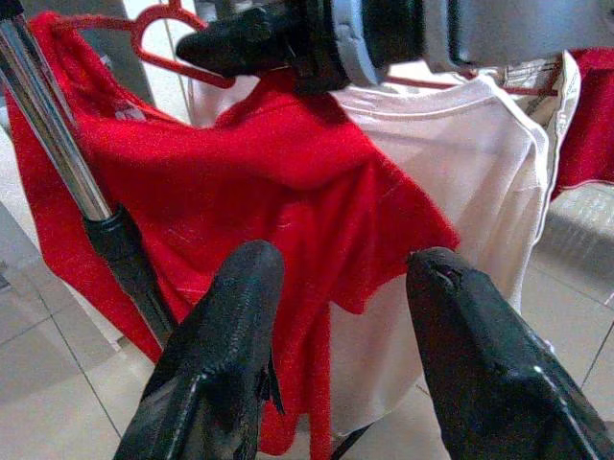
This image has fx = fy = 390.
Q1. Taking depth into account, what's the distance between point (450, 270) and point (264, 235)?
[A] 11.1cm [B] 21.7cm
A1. B

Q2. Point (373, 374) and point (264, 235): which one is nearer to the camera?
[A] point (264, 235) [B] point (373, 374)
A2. A

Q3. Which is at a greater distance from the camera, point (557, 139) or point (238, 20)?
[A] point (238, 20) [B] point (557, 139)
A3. B

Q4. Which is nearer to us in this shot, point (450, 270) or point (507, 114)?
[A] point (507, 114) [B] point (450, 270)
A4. B

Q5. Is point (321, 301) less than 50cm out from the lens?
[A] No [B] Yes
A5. B

